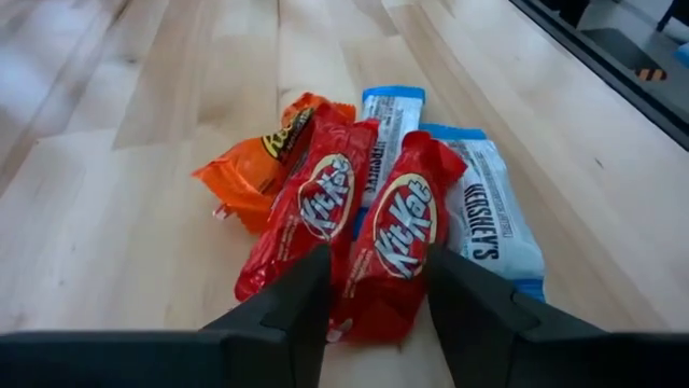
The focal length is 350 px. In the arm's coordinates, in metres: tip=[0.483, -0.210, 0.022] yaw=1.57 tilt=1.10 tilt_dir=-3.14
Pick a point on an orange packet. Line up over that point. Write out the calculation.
Orange packet: at (244, 176)
Where the gripper would land: (379, 258)
Gap right in the picture ≈ -0.049 m
Gap up in the picture ≈ 0.037 m
Picture right, in the arm's axes = (cos(yaw), sin(yaw)) = (cos(1.57), sin(1.57)) = (0.001, 1.000)
Picture up, in the arm's axes = (-sin(yaw), cos(yaw)) = (-1.000, 0.001)
Move = gap right × picture right + gap up × picture up = -0.049 × (0.001, 1.000) + 0.037 × (-1.000, 0.001) = (-0.037, -0.049) m
Target = tip + move = (0.483, -0.210) + (-0.037, -0.049) = (0.446, -0.259) m
Length of the move = √((-0.037)² + (-0.049)²) = 0.061 m
Lined up before moving (within 0.02 m)? 0.061 ≥ 0.02, so no
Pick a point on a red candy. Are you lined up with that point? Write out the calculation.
Red candy: at (405, 222)
Where the gripper would land: (379, 258)
Gap right in the picture ≈ 0.008 m
Gap up in the picture ≈ 0.008 m
Picture right, in the arm's axes = (cos(yaw), sin(yaw)) = (cos(1.57), sin(1.57)) = (0.001, 1.000)
Picture up, in the arm's axes = (-sin(yaw), cos(yaw)) = (-1.000, 0.001)
Move = gap right × picture right + gap up × picture up = 0.008 × (0.001, 1.000) + 0.008 × (-1.000, 0.001) = (-0.008, 0.008) m
Target = tip + move = (0.483, -0.210) + (-0.008, 0.008) = (0.475, -0.202) m
Length of the move = √((-0.008)² + 0.008²) = 0.011 m
Lined up (within 0.02 m)? 0.011 < 0.02, so yes
